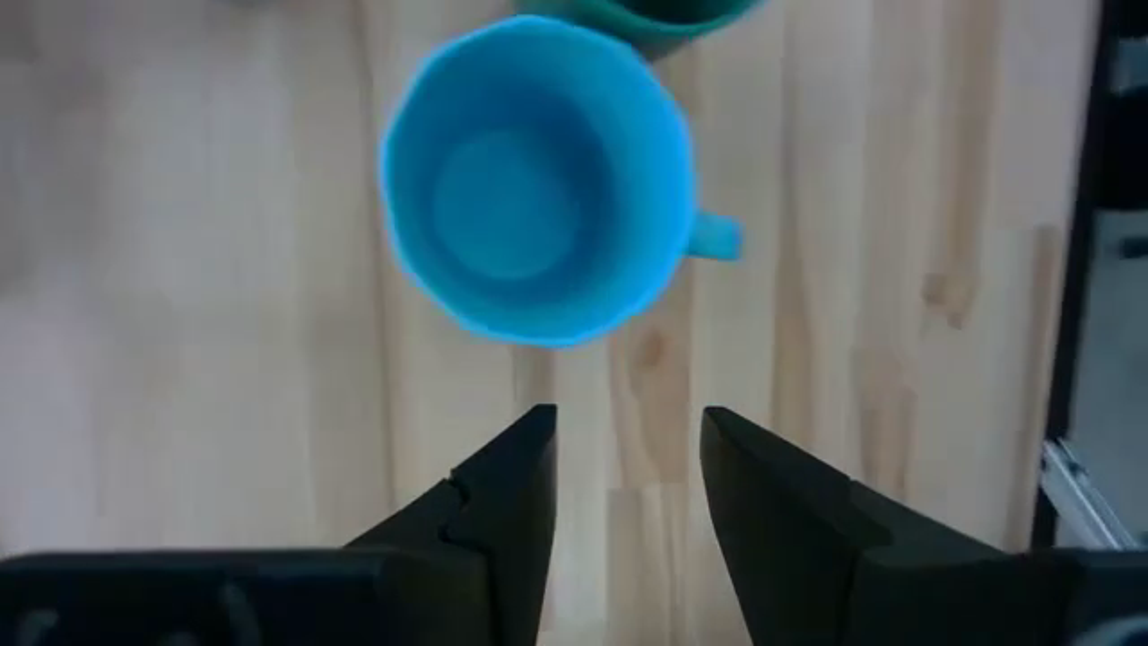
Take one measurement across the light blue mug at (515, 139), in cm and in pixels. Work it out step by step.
Actual span ≈ 8.6 cm
Opposite edges: (464, 36), (611, 329)
Span in the image = sqrt((611 - 464)^2 + (329 - 36)^2) = 328 px
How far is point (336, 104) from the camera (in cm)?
22.6
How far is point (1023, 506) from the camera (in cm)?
35.3
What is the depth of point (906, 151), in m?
0.294
